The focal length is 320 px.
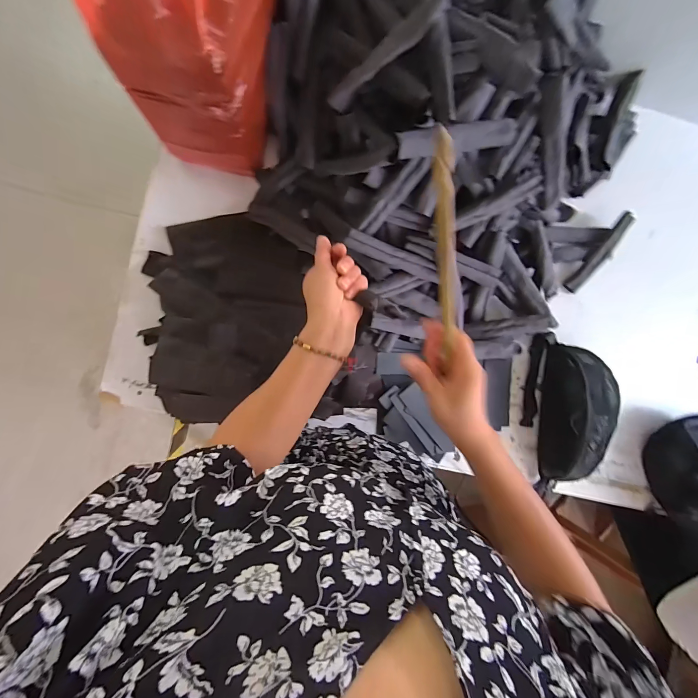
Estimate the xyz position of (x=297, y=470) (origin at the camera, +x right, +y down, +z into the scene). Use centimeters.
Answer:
(-4.7, 11.1, 29.4)

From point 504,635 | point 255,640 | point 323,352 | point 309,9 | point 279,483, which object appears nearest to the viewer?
point 255,640

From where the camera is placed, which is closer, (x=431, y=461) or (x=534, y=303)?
(x=534, y=303)

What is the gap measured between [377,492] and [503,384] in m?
0.493

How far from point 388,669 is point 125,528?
0.610 ft

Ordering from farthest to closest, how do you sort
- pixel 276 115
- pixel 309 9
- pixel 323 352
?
1. pixel 276 115
2. pixel 309 9
3. pixel 323 352

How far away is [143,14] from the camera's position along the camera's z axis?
353 mm

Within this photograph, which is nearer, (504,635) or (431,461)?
(504,635)

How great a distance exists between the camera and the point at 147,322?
25.12 inches

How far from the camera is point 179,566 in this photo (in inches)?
8.35

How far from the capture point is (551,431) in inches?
26.78

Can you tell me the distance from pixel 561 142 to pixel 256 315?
0.590 meters

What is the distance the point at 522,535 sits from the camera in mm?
353

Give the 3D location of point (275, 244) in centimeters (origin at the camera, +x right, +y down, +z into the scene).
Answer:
(-14.2, -20.0, 61.9)

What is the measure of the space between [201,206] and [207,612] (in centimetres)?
70.9

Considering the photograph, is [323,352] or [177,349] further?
[177,349]

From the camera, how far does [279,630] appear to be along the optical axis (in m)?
0.185

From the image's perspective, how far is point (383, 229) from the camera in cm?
58.2

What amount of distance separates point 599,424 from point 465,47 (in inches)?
26.95

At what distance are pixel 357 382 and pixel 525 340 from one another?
37.0 cm

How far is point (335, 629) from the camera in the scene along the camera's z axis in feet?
0.626

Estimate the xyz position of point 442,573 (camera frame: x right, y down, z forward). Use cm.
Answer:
(7.0, 16.6, 23.9)

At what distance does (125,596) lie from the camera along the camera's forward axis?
189 millimetres
